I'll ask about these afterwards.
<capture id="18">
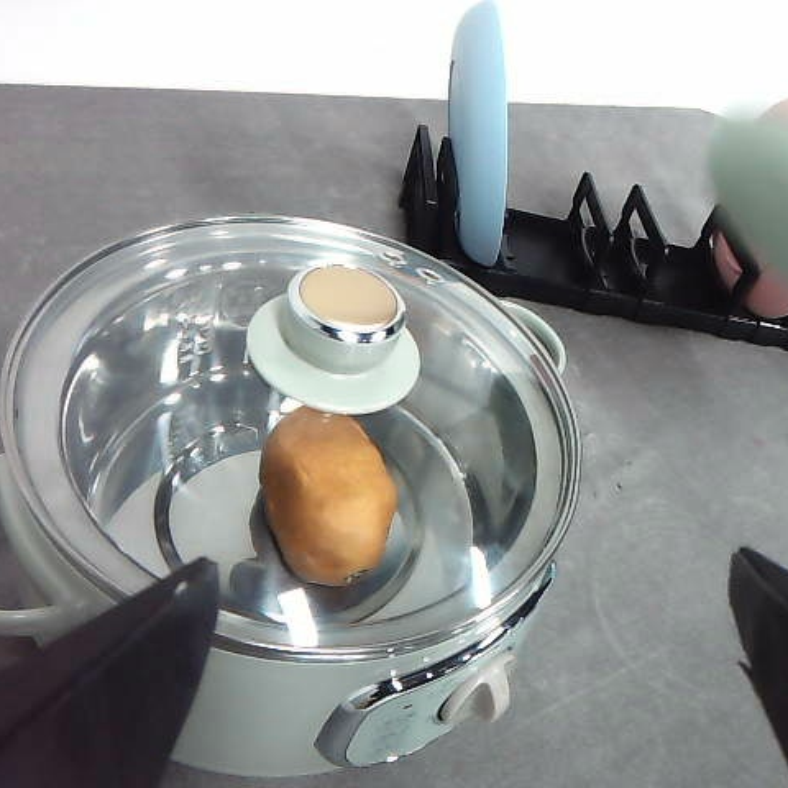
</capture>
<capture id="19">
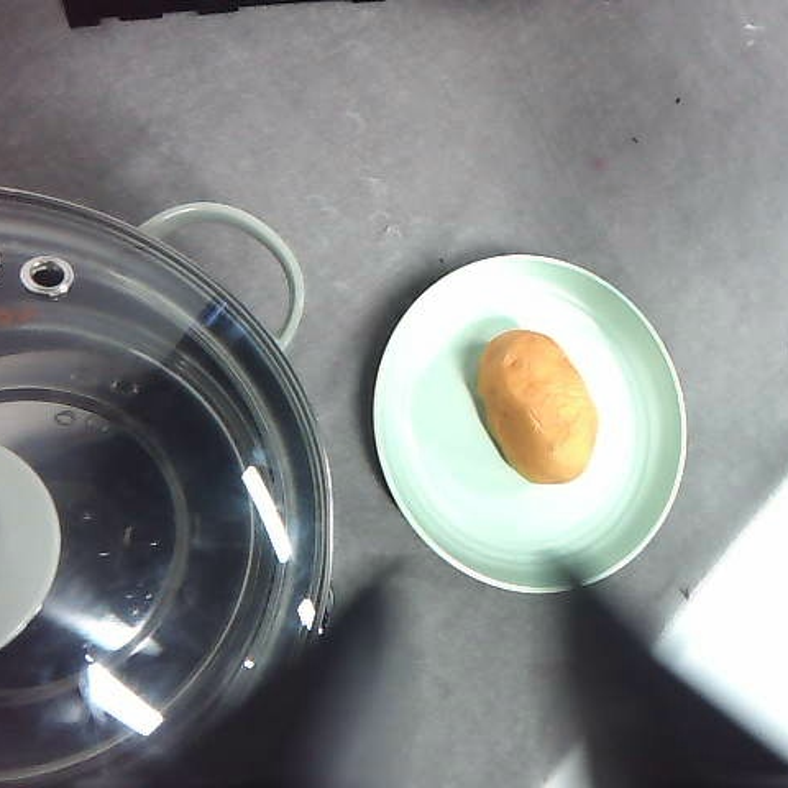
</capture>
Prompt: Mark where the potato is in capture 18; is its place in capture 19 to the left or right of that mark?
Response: Right.

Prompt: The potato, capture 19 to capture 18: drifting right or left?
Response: Left.

